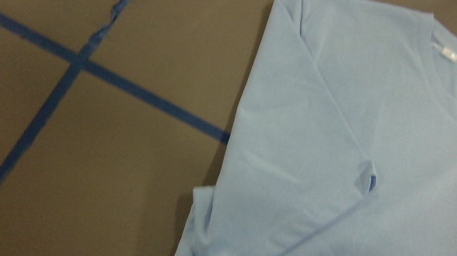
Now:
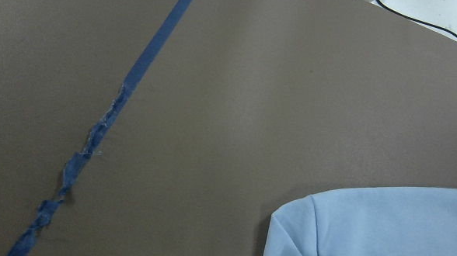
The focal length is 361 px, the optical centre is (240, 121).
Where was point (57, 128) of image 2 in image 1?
out of view
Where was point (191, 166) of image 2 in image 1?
out of view
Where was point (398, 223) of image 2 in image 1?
[356, 19]
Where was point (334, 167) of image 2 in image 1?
out of view
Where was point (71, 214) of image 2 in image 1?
out of view
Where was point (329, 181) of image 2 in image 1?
out of view
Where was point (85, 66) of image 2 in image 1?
out of view
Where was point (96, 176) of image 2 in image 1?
out of view
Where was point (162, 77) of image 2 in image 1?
out of view
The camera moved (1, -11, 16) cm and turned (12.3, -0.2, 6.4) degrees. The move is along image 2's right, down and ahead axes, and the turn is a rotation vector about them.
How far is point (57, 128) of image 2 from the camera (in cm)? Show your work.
Same point in image 1: out of view, so can't triangulate
Estimated depth ≈ 22.8 cm
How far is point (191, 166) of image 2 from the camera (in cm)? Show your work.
Same point in image 1: out of view, so can't triangulate
Estimated depth ≈ 23.7 cm
